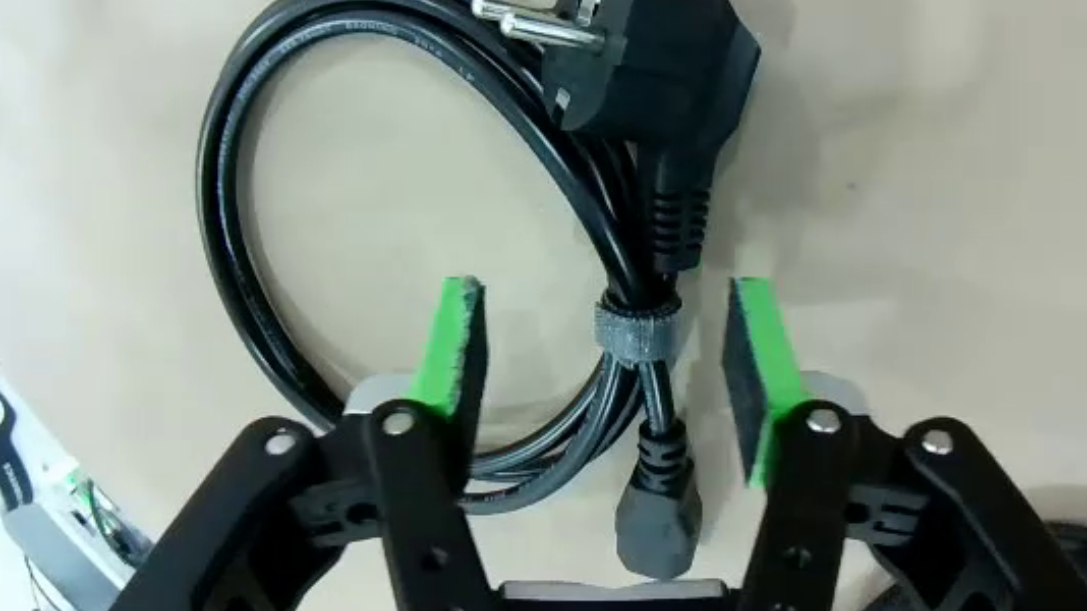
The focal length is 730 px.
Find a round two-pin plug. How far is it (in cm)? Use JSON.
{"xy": [658, 58], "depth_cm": 12.5}
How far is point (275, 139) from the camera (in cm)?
20.7
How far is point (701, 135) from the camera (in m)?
0.138
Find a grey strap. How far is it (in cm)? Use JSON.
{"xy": [634, 335], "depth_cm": 15.5}
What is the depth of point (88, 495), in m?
0.585
